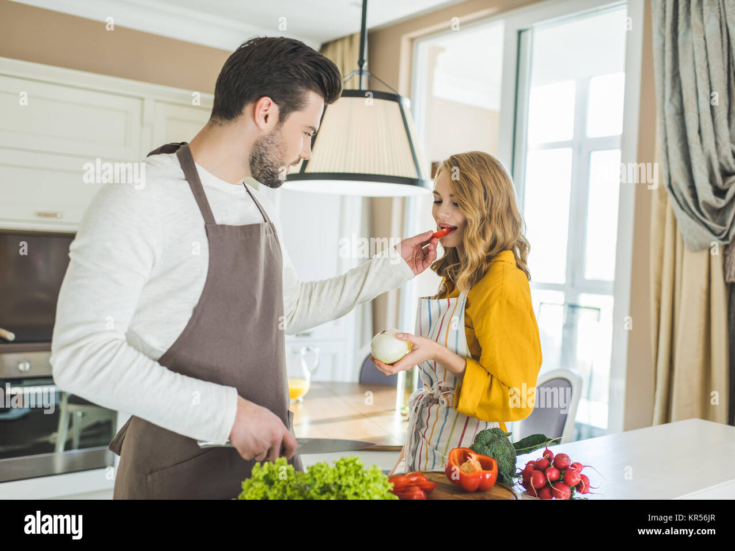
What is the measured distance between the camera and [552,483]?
3.88ft

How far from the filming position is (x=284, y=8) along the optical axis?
3.57 metres

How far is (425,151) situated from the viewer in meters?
4.10

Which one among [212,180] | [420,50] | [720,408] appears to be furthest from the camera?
[420,50]

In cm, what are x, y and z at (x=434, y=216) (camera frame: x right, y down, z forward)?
(18, -16, 166)

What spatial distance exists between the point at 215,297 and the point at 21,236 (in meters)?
2.80

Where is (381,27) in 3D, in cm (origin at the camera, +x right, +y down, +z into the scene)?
(10, -168, 407)

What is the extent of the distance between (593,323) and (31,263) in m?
3.01

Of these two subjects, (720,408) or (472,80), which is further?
(472,80)

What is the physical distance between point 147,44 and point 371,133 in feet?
8.16

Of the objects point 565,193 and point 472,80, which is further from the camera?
point 472,80

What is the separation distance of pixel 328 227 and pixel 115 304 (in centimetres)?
307

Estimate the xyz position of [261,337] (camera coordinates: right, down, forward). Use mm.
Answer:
(-205, 120, 1157)

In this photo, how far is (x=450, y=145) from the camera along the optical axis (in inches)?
222

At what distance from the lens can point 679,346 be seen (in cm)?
230

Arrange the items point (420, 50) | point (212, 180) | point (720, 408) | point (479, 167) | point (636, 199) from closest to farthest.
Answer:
point (212, 180) → point (479, 167) → point (720, 408) → point (636, 199) → point (420, 50)

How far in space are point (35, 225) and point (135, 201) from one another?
2480mm

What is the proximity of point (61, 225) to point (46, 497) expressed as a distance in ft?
4.47

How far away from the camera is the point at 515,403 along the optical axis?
1.43 metres

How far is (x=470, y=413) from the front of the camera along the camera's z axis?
57.1 inches

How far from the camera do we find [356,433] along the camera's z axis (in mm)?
2172
